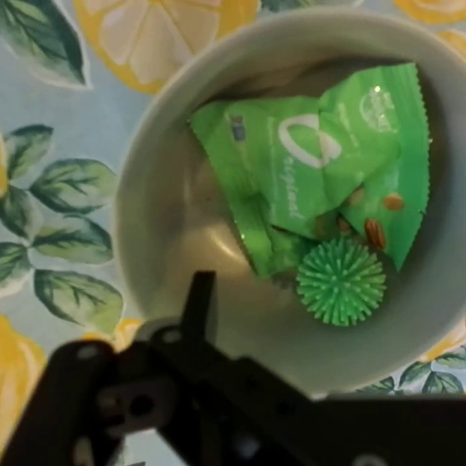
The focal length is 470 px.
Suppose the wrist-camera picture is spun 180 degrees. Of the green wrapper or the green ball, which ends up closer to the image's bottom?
the green wrapper
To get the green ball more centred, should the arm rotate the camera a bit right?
yes
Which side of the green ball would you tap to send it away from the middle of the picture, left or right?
left
